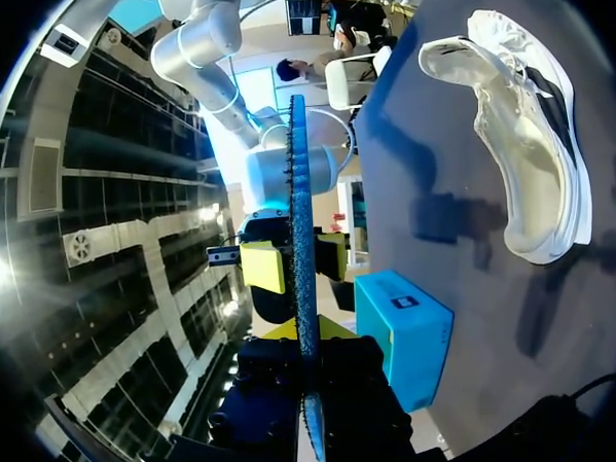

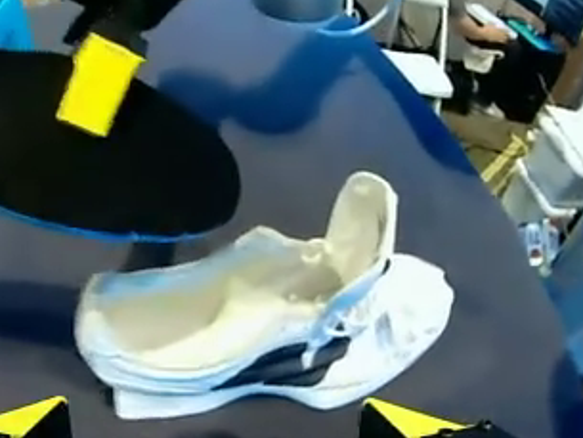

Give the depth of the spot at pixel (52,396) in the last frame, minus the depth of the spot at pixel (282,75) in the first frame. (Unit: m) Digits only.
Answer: -1.27
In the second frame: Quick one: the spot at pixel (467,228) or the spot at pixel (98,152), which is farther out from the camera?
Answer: spot at pixel (467,228)
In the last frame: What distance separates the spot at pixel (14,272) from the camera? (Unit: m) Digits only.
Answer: 0.31
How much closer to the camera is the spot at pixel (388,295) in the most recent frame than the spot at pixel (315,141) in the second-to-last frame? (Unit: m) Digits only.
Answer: 1.80
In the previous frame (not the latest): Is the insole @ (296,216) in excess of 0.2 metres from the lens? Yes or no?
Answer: No
